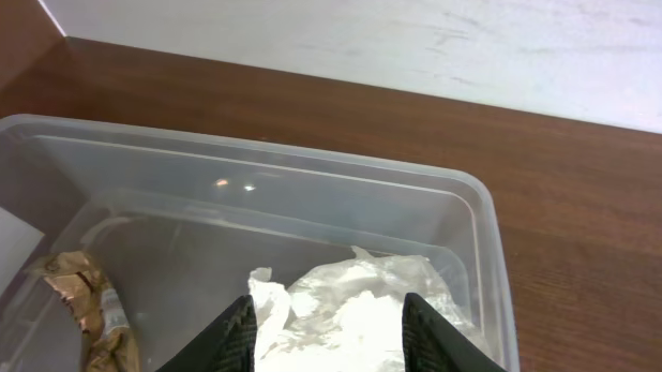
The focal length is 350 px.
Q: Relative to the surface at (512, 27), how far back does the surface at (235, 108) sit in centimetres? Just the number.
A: 7.8
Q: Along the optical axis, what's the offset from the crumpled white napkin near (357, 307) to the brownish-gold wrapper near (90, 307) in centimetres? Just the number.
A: 5.0
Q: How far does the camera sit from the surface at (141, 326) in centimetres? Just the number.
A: 25.3
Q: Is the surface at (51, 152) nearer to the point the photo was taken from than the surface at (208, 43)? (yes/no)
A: yes
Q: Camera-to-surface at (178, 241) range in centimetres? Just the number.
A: 29.1
